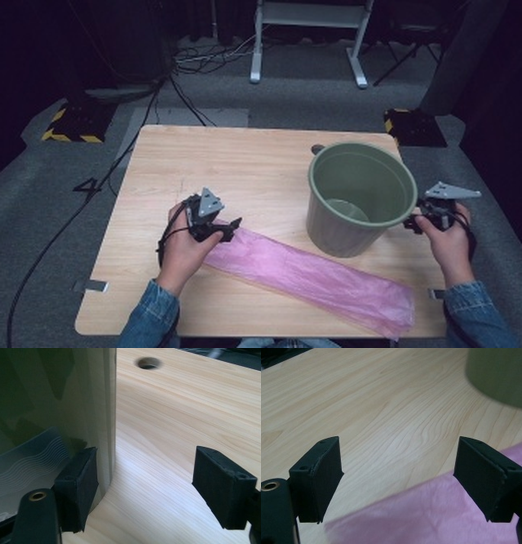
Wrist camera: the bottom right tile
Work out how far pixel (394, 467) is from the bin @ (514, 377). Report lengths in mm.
175 millimeters
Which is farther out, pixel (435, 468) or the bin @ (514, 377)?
The bin @ (514, 377)
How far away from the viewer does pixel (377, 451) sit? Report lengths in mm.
197 millimeters
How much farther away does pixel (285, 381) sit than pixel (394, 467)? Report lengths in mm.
109 millimeters
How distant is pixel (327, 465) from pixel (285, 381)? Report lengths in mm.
282 millimeters
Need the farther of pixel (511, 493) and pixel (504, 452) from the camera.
Pixel (504, 452)
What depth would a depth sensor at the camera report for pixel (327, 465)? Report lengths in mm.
84 millimeters
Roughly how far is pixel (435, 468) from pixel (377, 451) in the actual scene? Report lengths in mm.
65 millimeters
